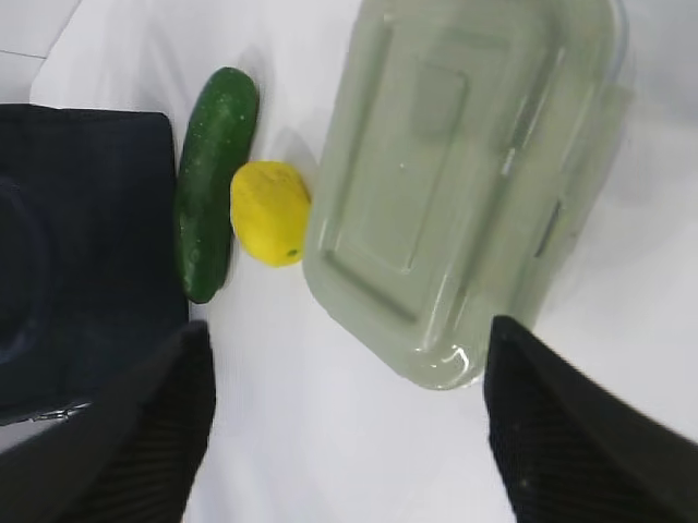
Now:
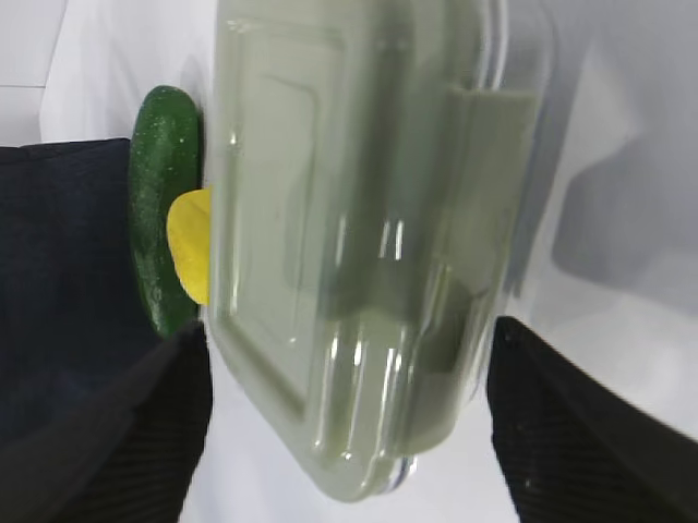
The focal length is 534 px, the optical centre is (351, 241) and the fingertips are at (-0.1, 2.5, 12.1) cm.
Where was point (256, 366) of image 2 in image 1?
[363, 292]
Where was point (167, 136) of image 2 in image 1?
[230, 112]
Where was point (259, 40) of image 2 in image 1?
[411, 33]
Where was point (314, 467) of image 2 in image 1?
[415, 366]
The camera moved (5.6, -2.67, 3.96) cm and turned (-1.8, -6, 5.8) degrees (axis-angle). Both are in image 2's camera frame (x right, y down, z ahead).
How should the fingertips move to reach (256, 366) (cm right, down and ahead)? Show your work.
Match in image 1: (363, 292)
Lens distortion: small
Without the rotation = (363, 292) rotated by (1.8, 6, -5.8) degrees = (423, 271)
Shift in x = 423 - 256 = 167 px
Pixels from centre = 423 - 351 = 72 px
Depth = (focal length * move right - pixels from centre * move ahead) / shift = (534 * 5.6 - 72 * 3.96) / 167 = (2990.4 - 285.12) / 167 = 2705.28 / 167 = 16.2 cm
Right of the camera = (x - centre x) * depth / focal length = (256 - 351) * 16.2 / 534 = -2.9 cm
Down from the camera = (y - centre y) * depth / focal length = (366 - 241) * 16.2 / 534 = 3.8 cm
From the fingertips = (right, down, depth) - fingertips = (-2.9, 3.8, 16.2) - (-0.1, 2.5, 12.1) = (-2.8, 1.3, 4.1) cm
Between the fingers? no
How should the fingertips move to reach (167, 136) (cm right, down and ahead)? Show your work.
Match in image 1: (230, 112)
Lens distortion: small
Without the rotation = (230, 112) rotated by (1.8, 6, -5.8) degrees = (274, 107)
Shift in x = 274 - 167 = 107 px
Pixels from centre = 274 - 351 = -77 px
Depth = (focal length * move right - pixels from centre * move ahead) / shift = (534 * 5.6 - (-77) * 3.96) / 107 = (2990.4 - (-304.92)) / 107 = 3295.32 / 107 = 30.8 cm
Right of the camera = (x - centre x) * depth / focal length = (167 - 351) * 30.8 / 534 = -10.6 cm
Down from the camera = (y - centre y) * depth / focal length = (136 - 241) * 30.8 / 534 = -6.1 cm
From the fingertips = (right, down, depth) - fingertips = (-10.6, -6.1, 30.8) - (-0.1, 2.5, 12.1) = (-10.5, -8.6, 18.7) cm
Between the fingers? no
